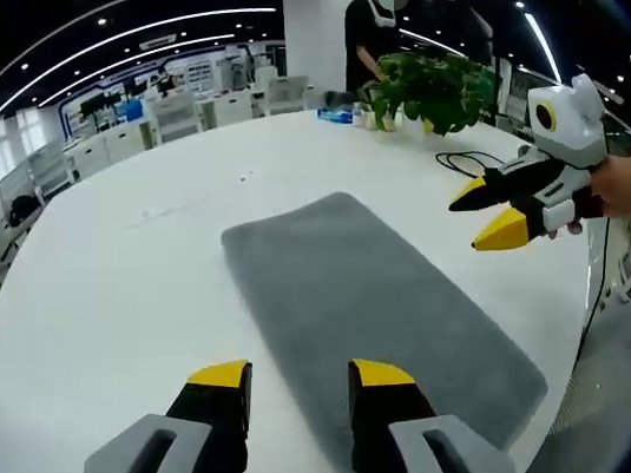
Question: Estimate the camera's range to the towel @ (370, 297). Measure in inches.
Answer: 9.6

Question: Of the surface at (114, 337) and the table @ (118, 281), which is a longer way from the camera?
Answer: table @ (118, 281)

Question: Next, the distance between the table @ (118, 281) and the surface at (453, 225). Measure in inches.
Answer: 19.6

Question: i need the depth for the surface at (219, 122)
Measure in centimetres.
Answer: 235.3

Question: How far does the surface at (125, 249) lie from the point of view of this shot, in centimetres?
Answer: 31.4

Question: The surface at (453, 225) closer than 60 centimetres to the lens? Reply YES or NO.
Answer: YES.

